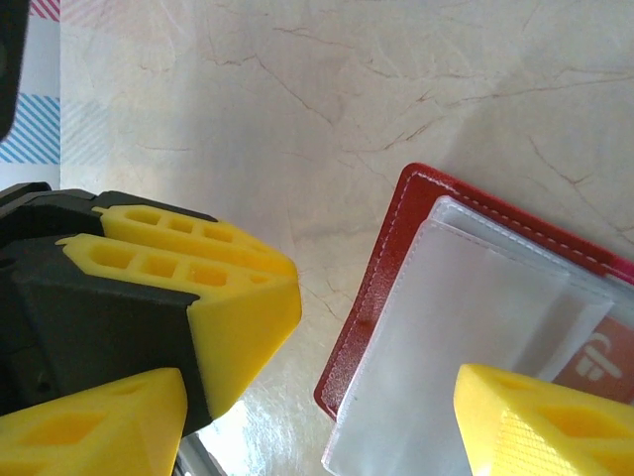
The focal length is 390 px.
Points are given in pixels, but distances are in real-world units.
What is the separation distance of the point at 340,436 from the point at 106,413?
109 mm

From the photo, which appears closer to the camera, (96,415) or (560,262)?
(96,415)

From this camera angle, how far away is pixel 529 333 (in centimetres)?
10.3

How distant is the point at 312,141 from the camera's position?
15.6 cm

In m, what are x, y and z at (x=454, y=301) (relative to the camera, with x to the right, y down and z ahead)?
(0.042, 0.019, 0.116)

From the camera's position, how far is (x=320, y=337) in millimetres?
164

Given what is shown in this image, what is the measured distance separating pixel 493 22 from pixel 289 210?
100mm

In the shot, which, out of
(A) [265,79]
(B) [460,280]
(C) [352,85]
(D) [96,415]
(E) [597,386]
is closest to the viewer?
(D) [96,415]

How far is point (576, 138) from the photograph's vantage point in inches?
3.65

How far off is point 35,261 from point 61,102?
1.434 ft

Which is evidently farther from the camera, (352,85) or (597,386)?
(352,85)

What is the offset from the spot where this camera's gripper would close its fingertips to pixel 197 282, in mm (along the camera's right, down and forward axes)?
(-32, -24, 9)

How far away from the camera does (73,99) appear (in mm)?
396

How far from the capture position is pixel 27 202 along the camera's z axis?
0.113 meters

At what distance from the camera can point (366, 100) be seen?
13.6cm

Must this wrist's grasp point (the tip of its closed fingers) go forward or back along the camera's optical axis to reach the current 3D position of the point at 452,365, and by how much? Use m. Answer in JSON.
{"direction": "forward", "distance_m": 0.025}

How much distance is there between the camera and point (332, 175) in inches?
5.93

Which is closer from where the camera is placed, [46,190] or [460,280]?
[460,280]

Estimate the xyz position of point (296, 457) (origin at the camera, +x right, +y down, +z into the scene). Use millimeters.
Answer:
(-7, 104, 184)

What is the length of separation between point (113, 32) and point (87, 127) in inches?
4.21

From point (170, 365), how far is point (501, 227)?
92mm

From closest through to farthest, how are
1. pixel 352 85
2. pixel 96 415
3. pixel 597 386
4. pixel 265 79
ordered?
pixel 96 415 < pixel 597 386 < pixel 352 85 < pixel 265 79

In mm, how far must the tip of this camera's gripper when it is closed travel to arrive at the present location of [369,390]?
56

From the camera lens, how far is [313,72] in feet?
0.500

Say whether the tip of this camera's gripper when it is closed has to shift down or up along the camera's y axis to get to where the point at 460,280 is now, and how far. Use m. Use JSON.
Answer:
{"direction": "up", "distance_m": 0.023}

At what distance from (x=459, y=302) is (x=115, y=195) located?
0.117 m

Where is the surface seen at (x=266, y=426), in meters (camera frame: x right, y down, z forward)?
(-0.023, 0.097, 0.200)
